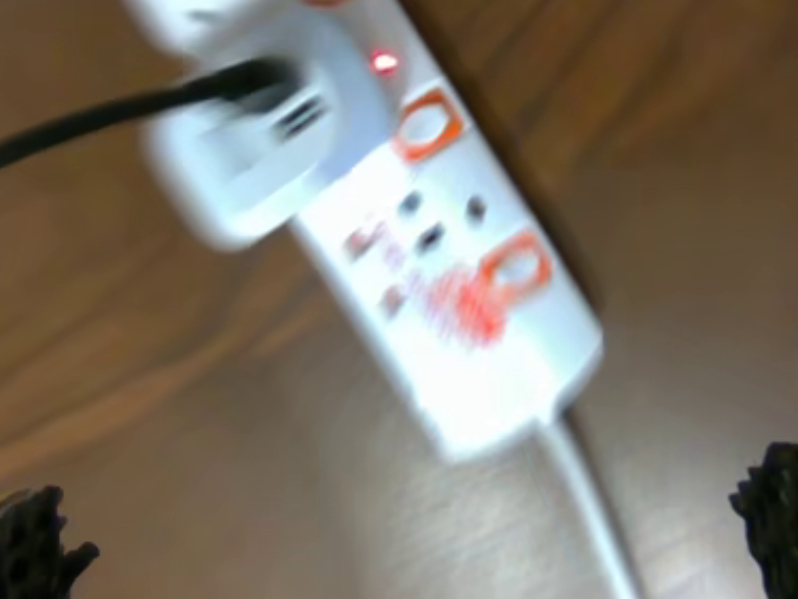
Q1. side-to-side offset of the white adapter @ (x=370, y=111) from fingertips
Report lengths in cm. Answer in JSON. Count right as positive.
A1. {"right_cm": -0.3}

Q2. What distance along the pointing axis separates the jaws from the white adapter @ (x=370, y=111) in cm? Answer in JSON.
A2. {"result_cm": 11.8}

